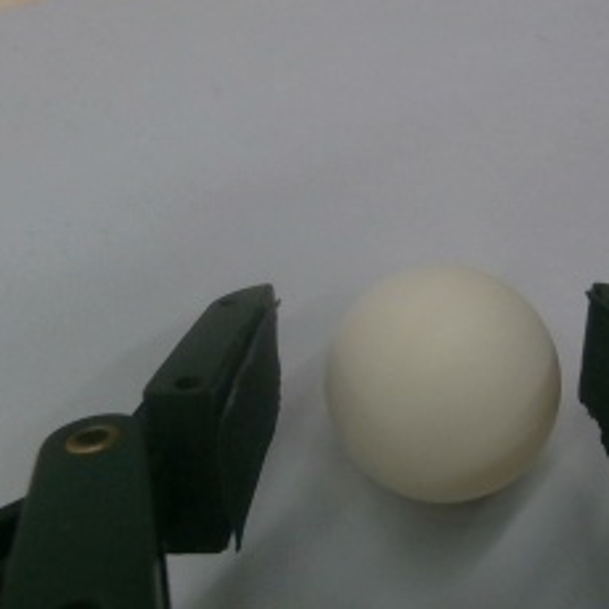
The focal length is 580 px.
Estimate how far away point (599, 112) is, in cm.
18.0
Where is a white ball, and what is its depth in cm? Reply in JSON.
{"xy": [446, 364], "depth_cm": 8.2}
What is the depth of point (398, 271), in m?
0.137
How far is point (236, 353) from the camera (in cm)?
7.5
